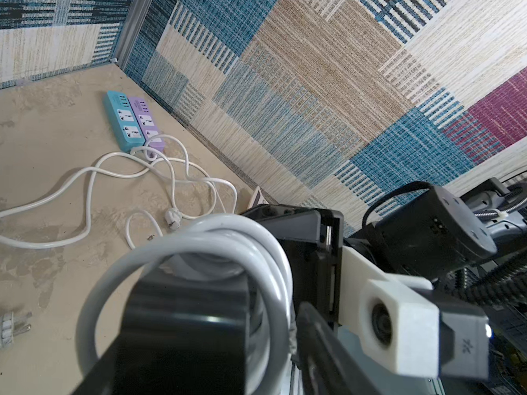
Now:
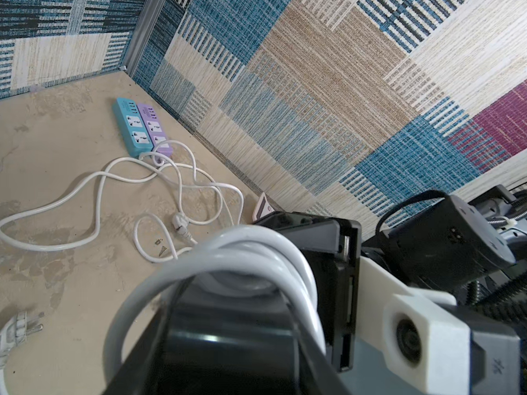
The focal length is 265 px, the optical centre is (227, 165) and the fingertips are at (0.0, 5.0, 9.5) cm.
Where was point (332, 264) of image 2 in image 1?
[314, 253]
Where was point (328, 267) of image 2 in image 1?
[311, 257]
